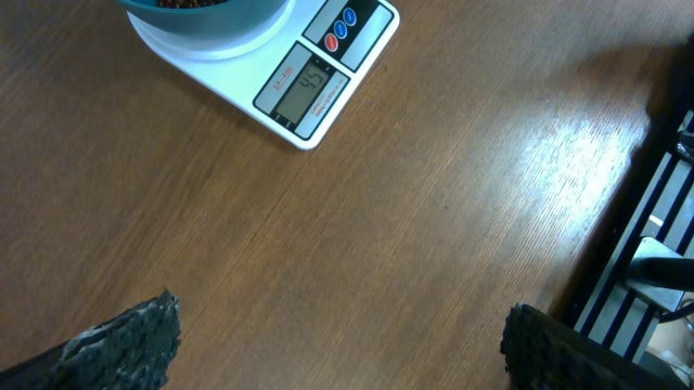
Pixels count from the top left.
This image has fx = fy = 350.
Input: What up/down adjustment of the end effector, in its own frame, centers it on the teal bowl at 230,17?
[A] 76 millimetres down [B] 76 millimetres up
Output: B
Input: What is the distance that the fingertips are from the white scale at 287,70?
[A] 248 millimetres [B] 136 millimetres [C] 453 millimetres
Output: A
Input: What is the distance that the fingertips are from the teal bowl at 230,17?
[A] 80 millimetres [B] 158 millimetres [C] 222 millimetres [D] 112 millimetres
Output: C
